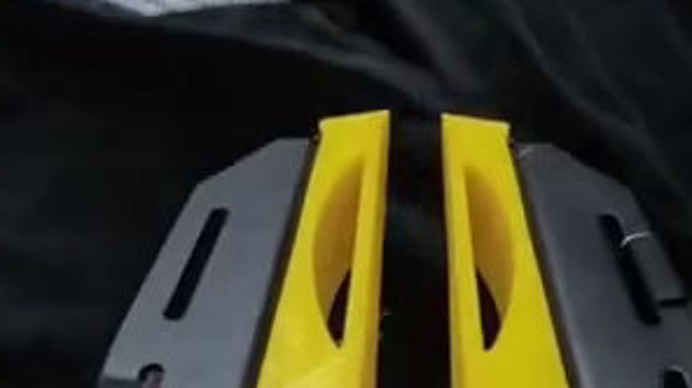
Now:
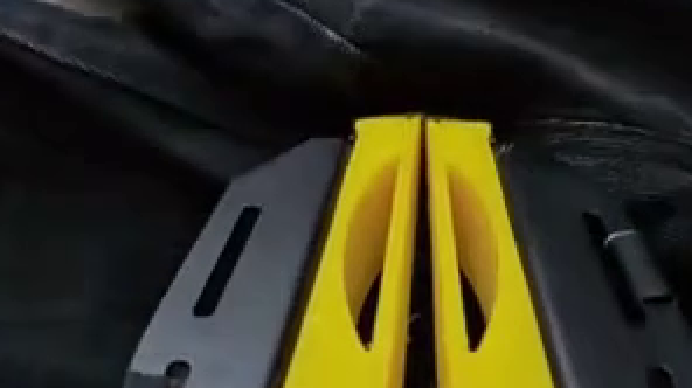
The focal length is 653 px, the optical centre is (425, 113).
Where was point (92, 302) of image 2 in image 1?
[38, 196]
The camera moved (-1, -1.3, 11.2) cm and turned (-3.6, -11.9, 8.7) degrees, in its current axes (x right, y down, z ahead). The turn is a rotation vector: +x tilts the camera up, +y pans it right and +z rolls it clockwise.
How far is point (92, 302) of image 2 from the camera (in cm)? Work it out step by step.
Same point in image 1: (38, 196)
Lens distortion: too large to triangulate
Estimated depth ≈ 16.1 cm
